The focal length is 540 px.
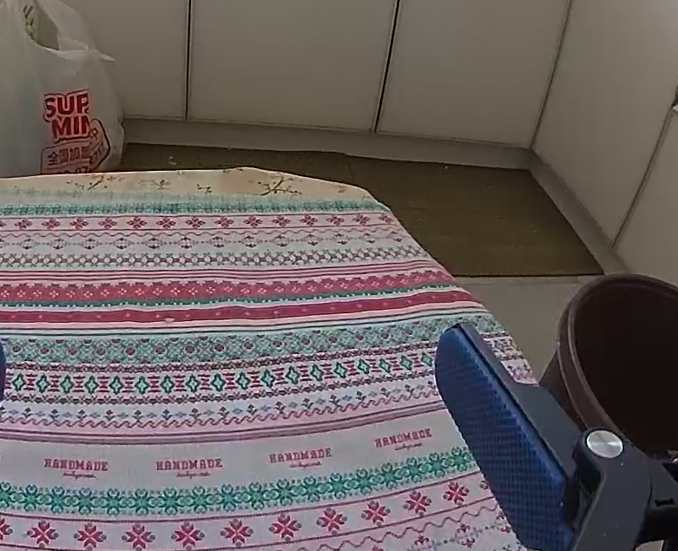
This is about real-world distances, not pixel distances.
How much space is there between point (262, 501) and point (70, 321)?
0.667 feet

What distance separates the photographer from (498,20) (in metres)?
0.98

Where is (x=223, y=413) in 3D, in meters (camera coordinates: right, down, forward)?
(-0.073, 0.094, 0.345)

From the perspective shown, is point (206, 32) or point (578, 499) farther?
point (206, 32)

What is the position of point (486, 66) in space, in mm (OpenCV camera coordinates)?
(329, -423, 1047)

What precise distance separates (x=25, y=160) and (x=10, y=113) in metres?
0.09

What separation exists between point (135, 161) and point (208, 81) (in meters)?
0.23

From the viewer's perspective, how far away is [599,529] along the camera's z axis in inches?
2.33

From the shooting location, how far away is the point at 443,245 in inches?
38.74

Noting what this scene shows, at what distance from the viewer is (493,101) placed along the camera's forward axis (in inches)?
43.49

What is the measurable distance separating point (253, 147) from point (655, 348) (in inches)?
34.29

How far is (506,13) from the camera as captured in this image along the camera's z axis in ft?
3.19

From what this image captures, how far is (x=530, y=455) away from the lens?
0.260 feet

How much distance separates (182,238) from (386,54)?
70.2 centimetres

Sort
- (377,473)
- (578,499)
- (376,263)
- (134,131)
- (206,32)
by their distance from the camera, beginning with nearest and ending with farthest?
(578,499) → (377,473) → (376,263) → (206,32) → (134,131)

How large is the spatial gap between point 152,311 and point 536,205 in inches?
38.82

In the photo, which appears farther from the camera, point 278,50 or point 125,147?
point 125,147

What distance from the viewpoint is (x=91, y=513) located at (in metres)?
0.27

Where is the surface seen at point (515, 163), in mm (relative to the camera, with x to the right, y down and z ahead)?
(438, -253, 1239)

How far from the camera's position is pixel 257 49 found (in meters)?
0.94

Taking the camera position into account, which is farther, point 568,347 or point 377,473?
point 568,347

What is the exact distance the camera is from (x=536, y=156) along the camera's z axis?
1.19 metres

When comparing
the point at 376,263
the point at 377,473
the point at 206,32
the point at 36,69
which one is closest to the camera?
the point at 377,473
